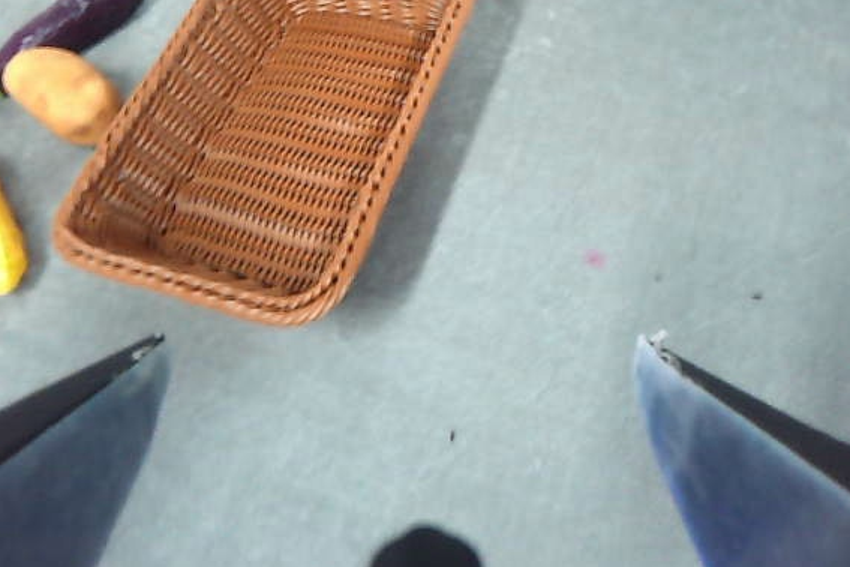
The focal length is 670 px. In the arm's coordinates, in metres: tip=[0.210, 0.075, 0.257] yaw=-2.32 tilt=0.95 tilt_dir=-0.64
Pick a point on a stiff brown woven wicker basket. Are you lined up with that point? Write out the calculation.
Stiff brown woven wicker basket: pixel (234, 188)
Going straight down, the gripper lands at: (485, 539)
Gap right in the picture ~ -0.159 m
Gap up in the picture ~ 0.215 m
Picture right, in the arm's axes = (cos(yaw), sin(yaw)) = (cos(-2.32), sin(-2.32)) = (-0.681, -0.732)
Picture up, in the arm's axes = (-sin(yaw), cos(yaw)) = (0.732, -0.681)
Move = gap right * picture right + gap up * picture up = -0.159 * (-0.681, -0.732) + 0.215 * (0.732, -0.681) = (0.266, -0.030) m
Goal = tip + move = (0.210, 0.075) + (0.266, -0.030) = (0.476, 0.045) m
Length of the move = sqrt(0.266**2 + (-0.030)**2) = 0.268 m
Lined up (within 0.02 m)? 0.268 >= 0.02, so no
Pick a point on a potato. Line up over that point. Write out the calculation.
Potato: pixel (51, 81)
Going straight down, the gripper lands at: (485, 539)
Gap right in the picture ~ -0.285 m
Gap up in the picture ~ 0.285 m
Picture right, in the arm's axes = (cos(yaw), sin(yaw)) = (cos(-2.32), sin(-2.32)) = (-0.681, -0.732)
Picture up, in the arm's axes = (-sin(yaw), cos(yaw)) = (0.732, -0.681)
Move = gap right * picture right + gap up * picture up = -0.285 * (-0.681, -0.732) + 0.285 * (0.732, -0.681) = (0.403, 0.015) m
Goal = tip + move = (0.210, 0.075) + (0.403, 0.015) = (0.613, 0.090) m
Length of the move = sqrt(0.403**2 + 0.015**2) = 0.403 m
Lined up already (within 0.02 m)? 0.403 >= 0.02, so no
